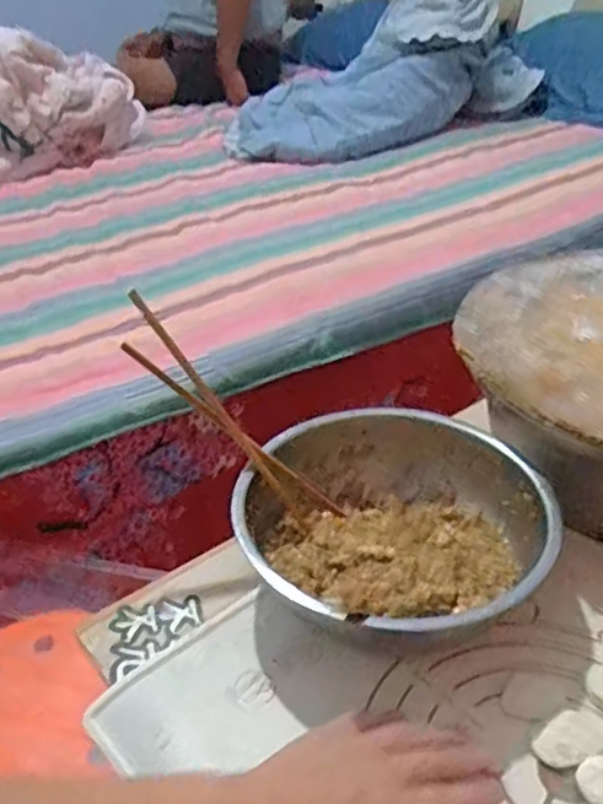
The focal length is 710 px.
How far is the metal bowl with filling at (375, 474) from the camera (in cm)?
54.9
